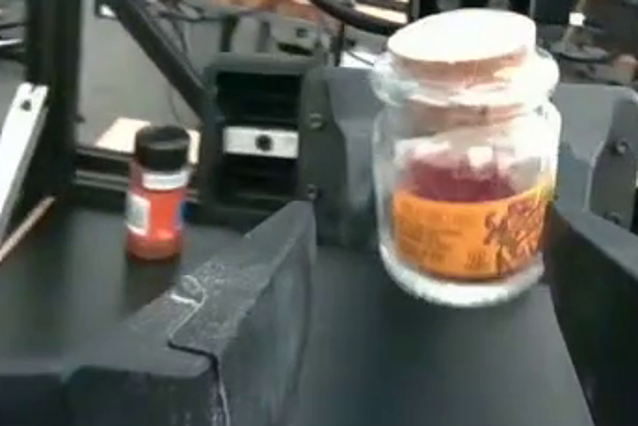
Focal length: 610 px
Prompt: To bring the white tag at (138, 205) to the middle of the view, should the viewport pan left or right?
a) right
b) left
Response: b

Prompt: If the white tag at (138, 205) were knocked straight sideways toward the farther of the photo's left and right edges, which edge would it head for, left or right?
a) right
b) left
Response: a

